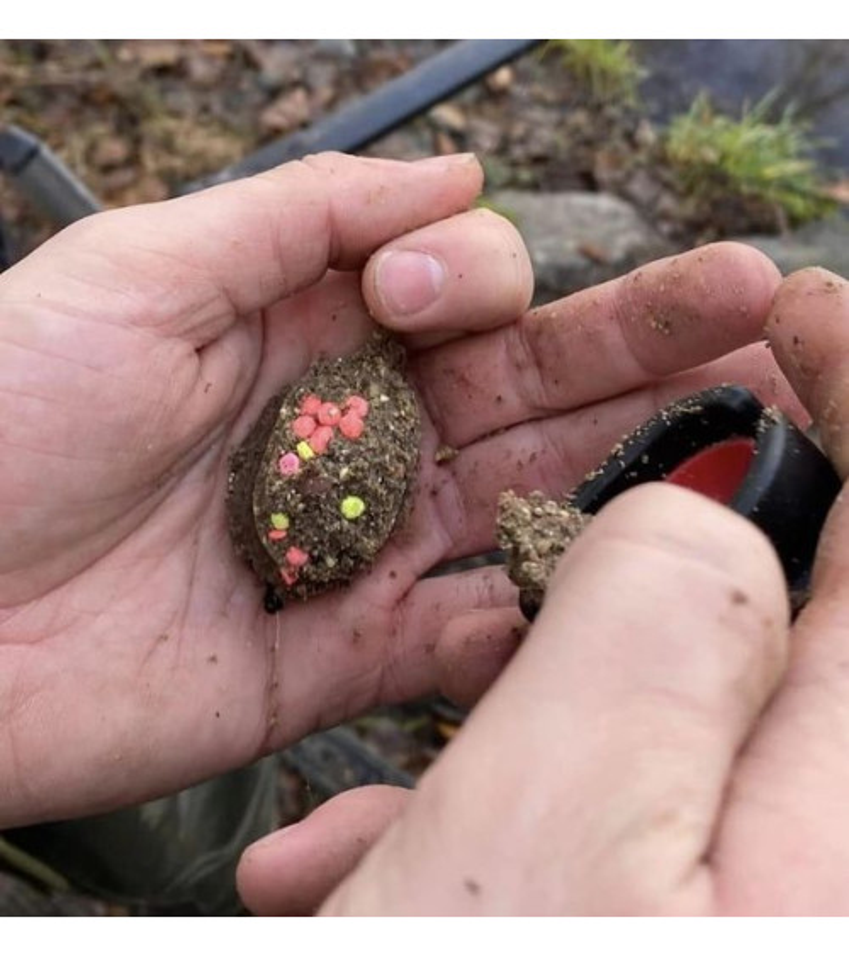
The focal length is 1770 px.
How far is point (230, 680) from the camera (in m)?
0.324
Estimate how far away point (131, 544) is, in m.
0.327
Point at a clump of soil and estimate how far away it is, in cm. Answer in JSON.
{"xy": [326, 472], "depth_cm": 31.6}
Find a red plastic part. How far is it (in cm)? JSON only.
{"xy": [717, 469], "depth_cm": 29.8}
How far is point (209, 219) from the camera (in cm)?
31.4
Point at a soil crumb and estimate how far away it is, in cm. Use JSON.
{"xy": [535, 540], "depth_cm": 28.0}
